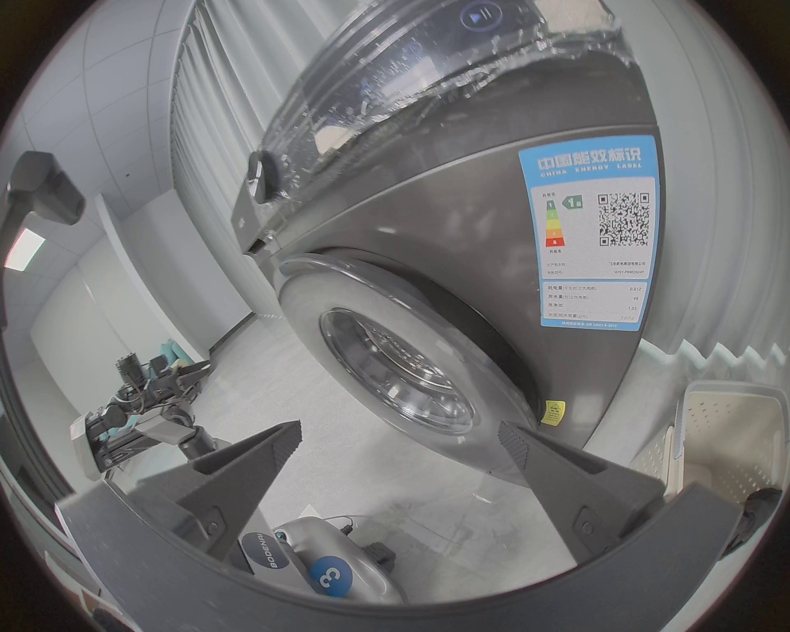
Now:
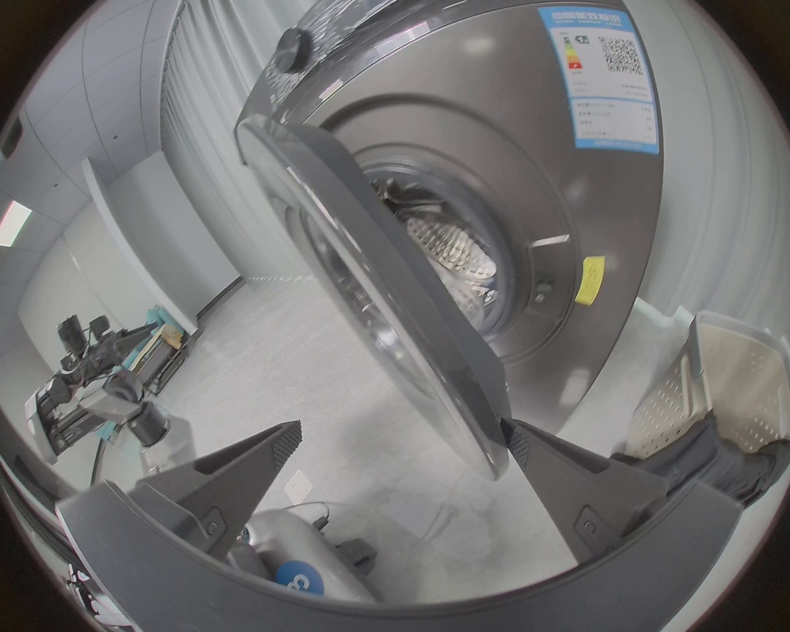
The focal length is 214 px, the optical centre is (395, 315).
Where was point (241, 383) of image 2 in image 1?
[254, 426]
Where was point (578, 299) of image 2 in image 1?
[543, 421]
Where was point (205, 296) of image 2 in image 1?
[217, 330]
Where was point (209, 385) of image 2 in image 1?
[223, 425]
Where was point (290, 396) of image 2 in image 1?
[302, 443]
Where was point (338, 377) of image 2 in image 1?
[347, 426]
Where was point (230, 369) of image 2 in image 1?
[243, 410]
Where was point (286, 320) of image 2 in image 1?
[297, 364]
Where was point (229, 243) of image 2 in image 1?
[241, 282]
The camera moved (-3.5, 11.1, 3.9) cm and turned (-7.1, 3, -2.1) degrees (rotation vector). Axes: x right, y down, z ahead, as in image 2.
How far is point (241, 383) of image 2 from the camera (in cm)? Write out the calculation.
Match in image 1: (254, 426)
Lens distortion: too large to triangulate
Estimated depth ≈ 107.3 cm
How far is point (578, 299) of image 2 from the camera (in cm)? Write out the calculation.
Match in image 1: (543, 421)
Lens distortion: too large to triangulate
Estimated depth ≈ 17.2 cm
